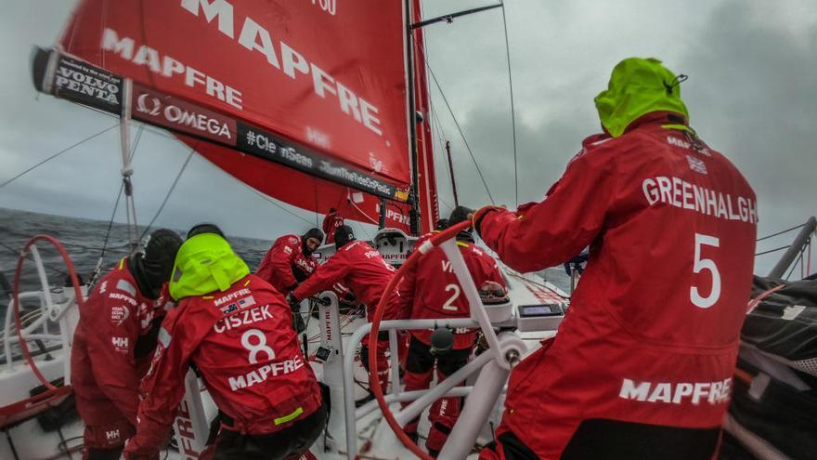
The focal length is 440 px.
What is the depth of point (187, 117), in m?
1.700
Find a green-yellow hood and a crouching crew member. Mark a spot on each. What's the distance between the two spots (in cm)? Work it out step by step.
Green-yellow hood: pixel (638, 94), depth ≈ 118.7 cm
Crouching crew member: pixel (359, 281), depth ≈ 304.4 cm
Gap across the image ≈ 119.3 cm
Depth gap = 304.4 − 118.7 = 185.7 cm
Total distance = √(gap across the image² + depth gap²) = √(119.3² + 185.7²) = 220.7 cm
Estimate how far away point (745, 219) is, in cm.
111.6
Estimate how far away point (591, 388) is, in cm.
104.7
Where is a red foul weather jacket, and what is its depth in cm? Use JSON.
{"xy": [111, 348], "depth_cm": 187.9}
